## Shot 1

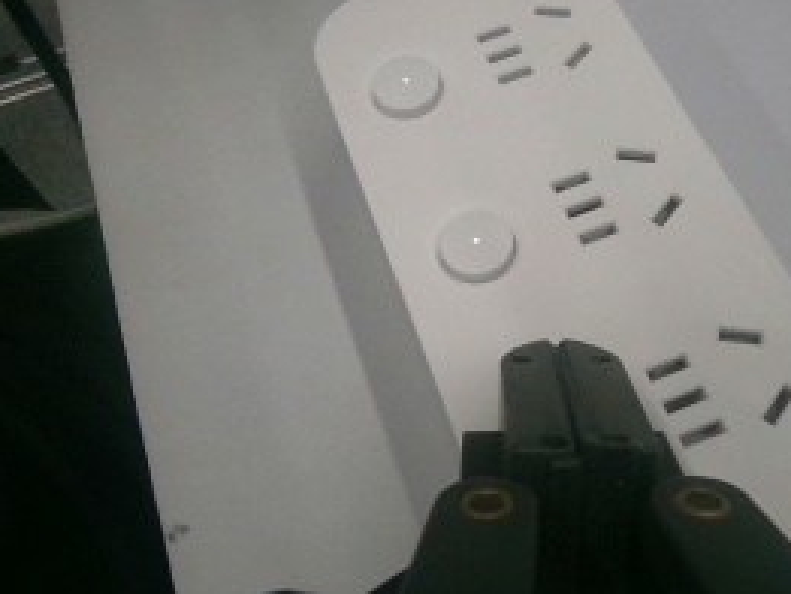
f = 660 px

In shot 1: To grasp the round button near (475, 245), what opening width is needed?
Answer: 1.4cm
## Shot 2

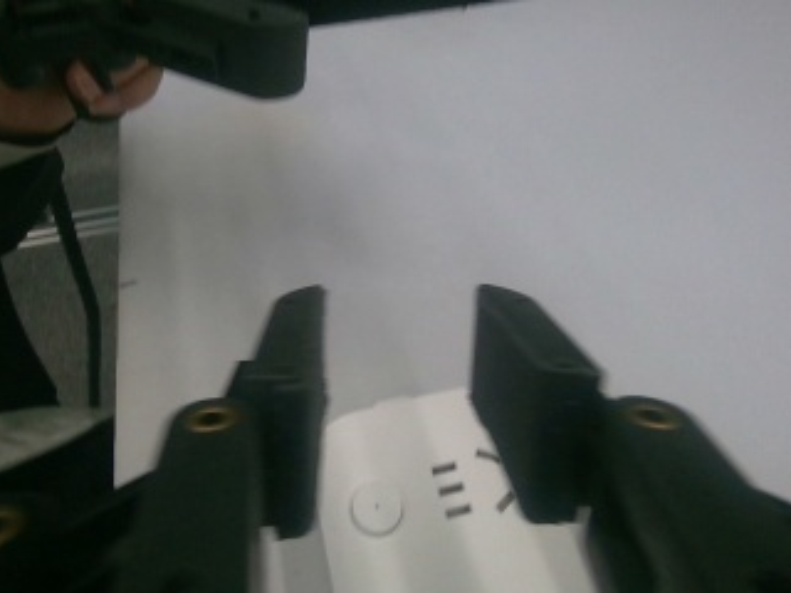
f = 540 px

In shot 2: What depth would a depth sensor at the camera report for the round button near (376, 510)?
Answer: 15.3cm
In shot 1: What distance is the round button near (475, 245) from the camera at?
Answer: 12.4cm
